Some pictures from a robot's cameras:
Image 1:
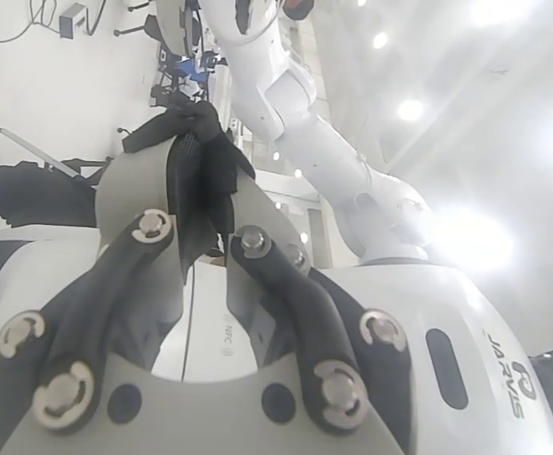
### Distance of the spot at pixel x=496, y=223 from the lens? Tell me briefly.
Looks like 4.25 m.

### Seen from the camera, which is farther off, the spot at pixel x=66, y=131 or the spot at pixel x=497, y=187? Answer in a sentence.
The spot at pixel x=497, y=187 is the farther one.

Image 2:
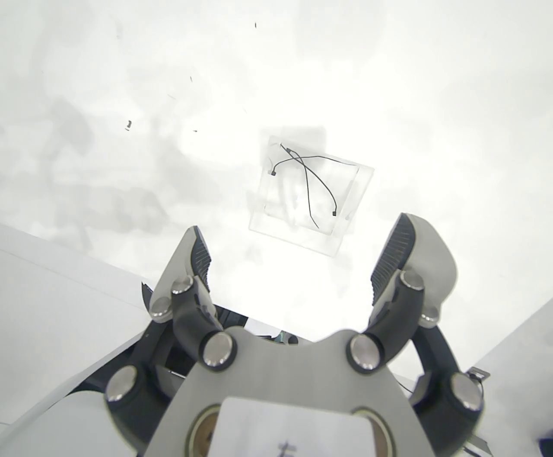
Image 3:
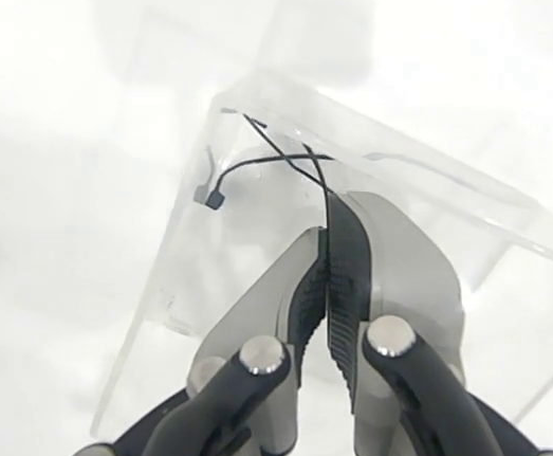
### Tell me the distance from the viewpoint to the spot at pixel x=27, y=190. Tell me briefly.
0.14 m, roughly.

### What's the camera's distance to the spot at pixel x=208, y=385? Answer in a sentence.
The depth is 0.08 m.

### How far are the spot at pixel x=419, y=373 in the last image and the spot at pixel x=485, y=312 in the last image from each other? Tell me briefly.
Straight line: 0.08 m.

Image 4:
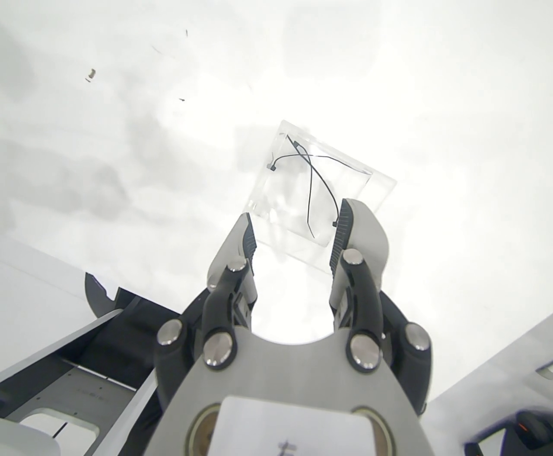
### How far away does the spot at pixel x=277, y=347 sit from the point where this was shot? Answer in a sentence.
It's about 0.06 m away.

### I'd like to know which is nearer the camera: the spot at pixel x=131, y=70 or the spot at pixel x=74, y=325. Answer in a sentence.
The spot at pixel x=131, y=70 is closer.

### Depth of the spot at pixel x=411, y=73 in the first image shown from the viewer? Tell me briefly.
Around 4.96 m.

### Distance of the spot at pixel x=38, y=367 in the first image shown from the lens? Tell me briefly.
0.07 m or so.

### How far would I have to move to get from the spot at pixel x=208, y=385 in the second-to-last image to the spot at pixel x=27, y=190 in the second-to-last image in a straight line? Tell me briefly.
Straight line: 0.09 m.

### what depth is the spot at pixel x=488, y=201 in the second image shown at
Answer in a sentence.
The spot at pixel x=488, y=201 in the second image shown sits about 0.19 m away.

